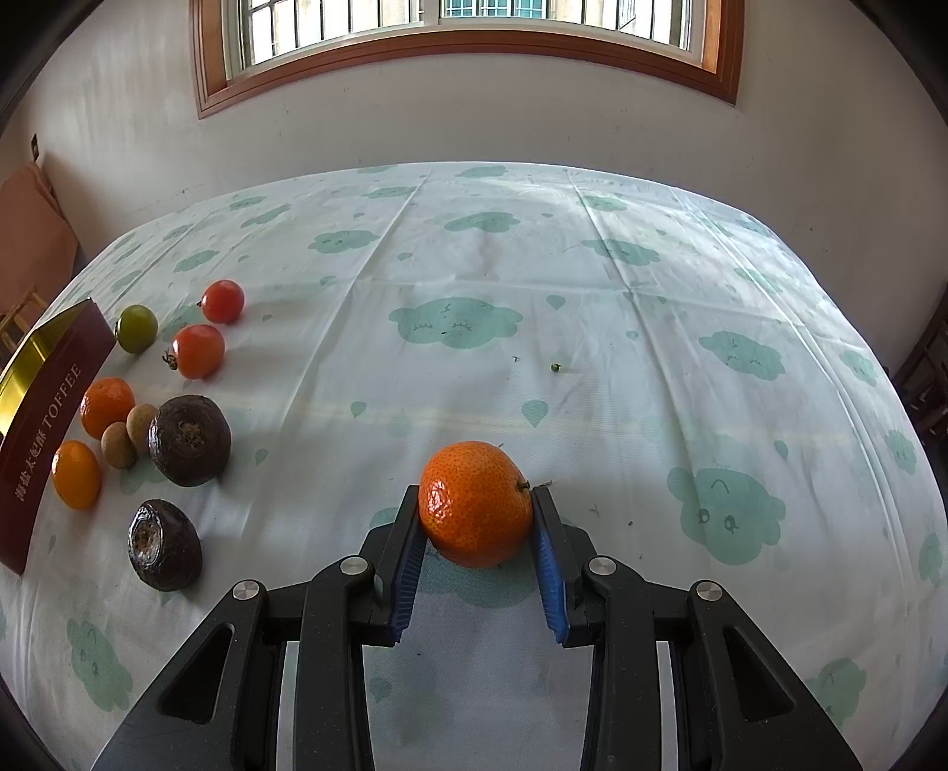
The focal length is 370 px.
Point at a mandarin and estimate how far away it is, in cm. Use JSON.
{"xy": [475, 509], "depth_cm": 9.6}
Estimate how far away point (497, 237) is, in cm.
26.7
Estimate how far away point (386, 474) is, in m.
0.136
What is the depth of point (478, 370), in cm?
17.2
